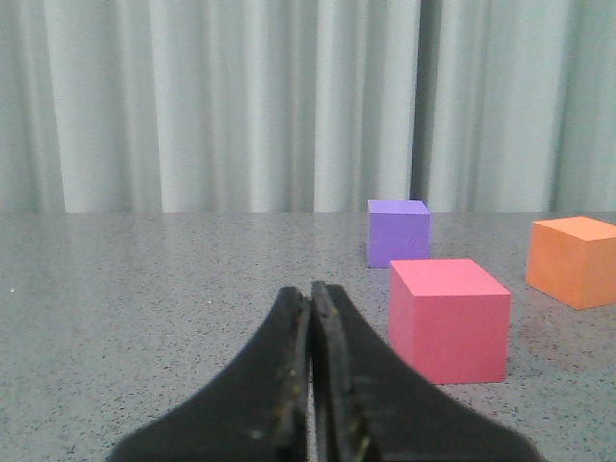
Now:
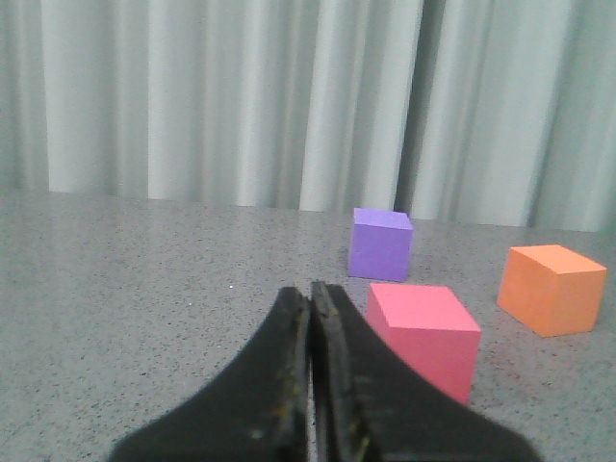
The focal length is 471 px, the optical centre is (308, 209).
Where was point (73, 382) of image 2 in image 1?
[95, 379]
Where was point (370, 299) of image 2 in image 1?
[392, 277]
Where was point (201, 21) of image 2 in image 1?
[203, 34]
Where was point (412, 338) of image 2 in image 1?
[439, 306]
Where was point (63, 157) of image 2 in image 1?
[77, 178]
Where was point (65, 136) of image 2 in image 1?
[78, 157]
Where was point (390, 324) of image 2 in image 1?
[414, 294]
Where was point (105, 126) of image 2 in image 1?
[116, 145]
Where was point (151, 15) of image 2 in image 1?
[154, 32]
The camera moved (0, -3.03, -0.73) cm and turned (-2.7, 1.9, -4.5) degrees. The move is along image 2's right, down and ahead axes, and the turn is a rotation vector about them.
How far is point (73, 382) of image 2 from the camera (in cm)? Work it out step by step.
In image 1: (95, 379)
Lens distortion: small
Corrected for the turn = (95, 379) rotated by (2.7, -1.9, 4.5) degrees = (67, 339)
Parallax in y = 339 - 382 = -43 px
Pixels from centre = 339 - 209 = 130 px
Depth = (focal length * move down - pixels from centre * move ahead) / parallax = (471 * (-3.03) - 130 * (-0.73)) / (-43) = (-1427.13 - (-94.9)) / (-43) = -1332.23 / (-43) = 31.0 cm
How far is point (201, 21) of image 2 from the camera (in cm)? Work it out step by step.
In image 1: (203, 34)
Lens distortion: small
Corrected for the turn = (203, 34) rotated by (2.7, -1.9, 4.5) degrees = (200, -2)
Parallax in y = -2 - 21 = -23 px
Pixels from centre = -2 - 209 = -211 px
Depth = (focal length * move down - pixels from centre * move ahead) / parallax = (471 * (-3.03) - (-211) * (-0.73)) / (-23) = (-1427.13 - 154.03) / (-23) = -1581.16 / (-23) = 68.7 cm
